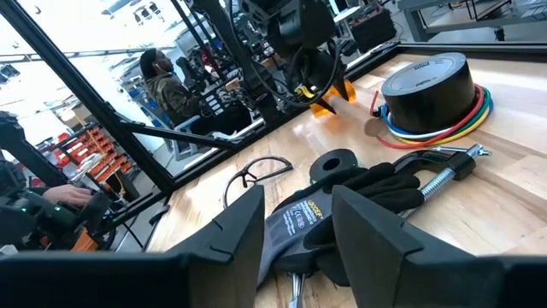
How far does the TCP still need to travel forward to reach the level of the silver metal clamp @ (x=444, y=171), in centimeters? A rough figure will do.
17 centimeters
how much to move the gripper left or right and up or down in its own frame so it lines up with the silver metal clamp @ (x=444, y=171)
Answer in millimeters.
Right: 170 millimeters; down: 65 millimeters
